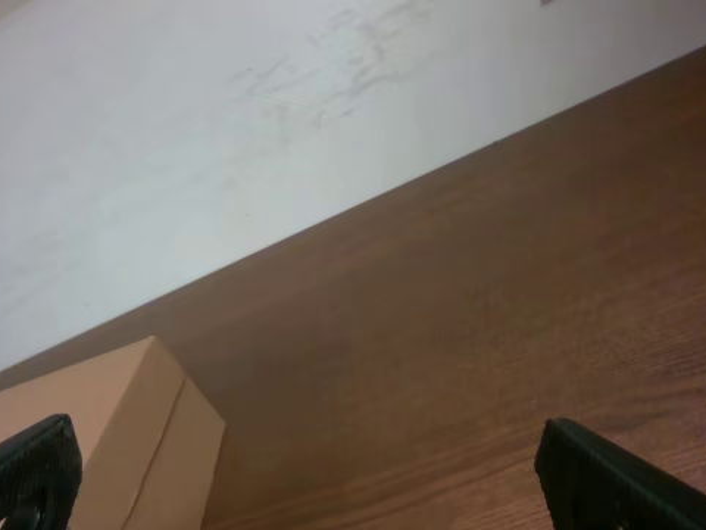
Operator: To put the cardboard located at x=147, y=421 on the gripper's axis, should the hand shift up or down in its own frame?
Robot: down
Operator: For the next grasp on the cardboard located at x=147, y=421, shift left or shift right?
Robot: left
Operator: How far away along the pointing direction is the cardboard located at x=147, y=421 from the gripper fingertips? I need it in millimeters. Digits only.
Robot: 155
